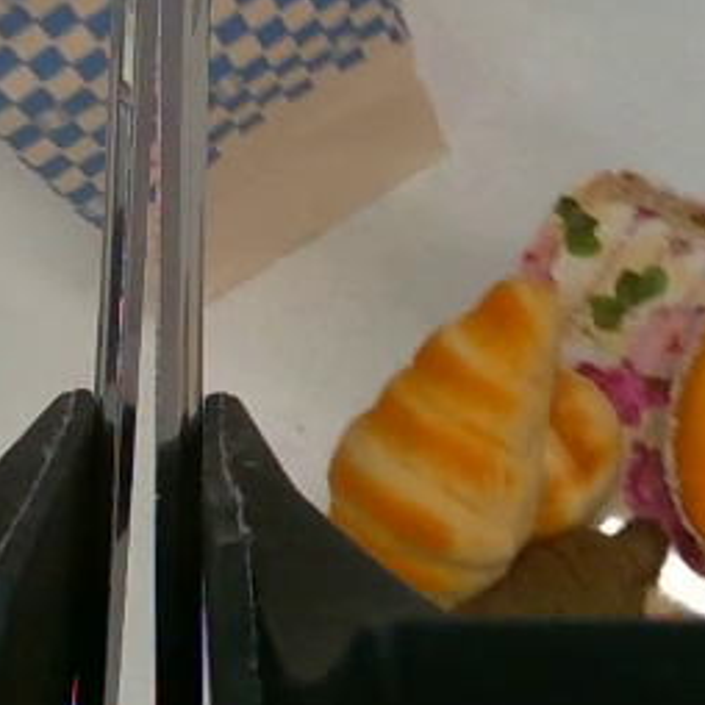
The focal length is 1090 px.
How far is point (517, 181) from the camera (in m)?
0.50
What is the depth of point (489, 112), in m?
0.52
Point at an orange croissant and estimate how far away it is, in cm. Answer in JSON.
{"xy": [437, 473], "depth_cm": 37.4}
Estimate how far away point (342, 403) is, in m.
0.50
